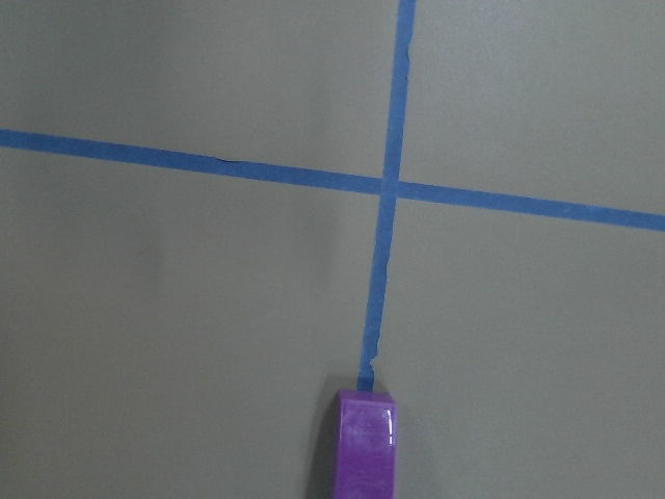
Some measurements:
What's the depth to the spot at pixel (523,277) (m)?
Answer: approximately 0.292 metres
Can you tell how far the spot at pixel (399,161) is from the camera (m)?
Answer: approximately 0.288 metres
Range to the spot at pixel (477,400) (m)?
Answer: approximately 0.289 metres
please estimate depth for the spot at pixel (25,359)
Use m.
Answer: approximately 0.273 metres
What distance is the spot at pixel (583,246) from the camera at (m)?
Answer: approximately 0.295 metres
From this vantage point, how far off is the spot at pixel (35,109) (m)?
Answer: approximately 0.276 metres
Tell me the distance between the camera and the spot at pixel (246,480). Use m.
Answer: approximately 0.279 metres
